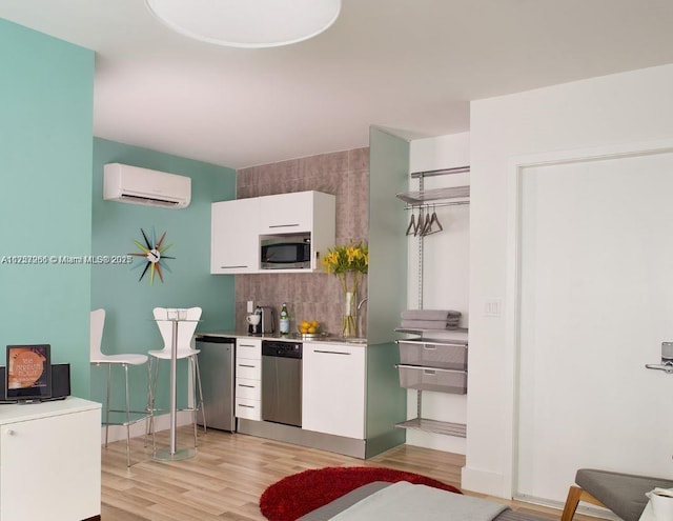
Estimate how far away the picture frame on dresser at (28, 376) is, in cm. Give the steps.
Opposite edges: (28, 345), (28, 400)
Real span ~ 26.8 cm
Span in the image = 400 - 345 = 55 px
Focal length ~ 590 px
Depth = focal length * real span / span in the image = 590 * 26.8 / 55 = 287.5 cm
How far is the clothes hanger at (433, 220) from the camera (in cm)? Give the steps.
Opposite edges: (432, 208), (432, 234)
Real span ~ 23.0 cm
Span in the image = 234 - 208 = 26 px
Depth = focal length * real span / span in the image = 590 * 23.0 / 26 = 521.9 cm
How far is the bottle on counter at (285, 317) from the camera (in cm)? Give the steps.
Opposite edges: (284, 303), (284, 335)
Real span ~ 31.7 cm
Span in the image = 335 - 303 = 32 px
Depth = focal length * real span / span in the image = 590 * 31.7 / 32 = 584.5 cm
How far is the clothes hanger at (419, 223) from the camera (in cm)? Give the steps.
Opposite edges: (423, 208), (417, 235)
Real span ~ 24.9 cm
Span in the image = sqrt((423 - 417)**2 + (235 - 208)**2) = 28 px
Depth = focal length * real span / span in the image = 590 * 24.9 / 28 = 524.7 cm
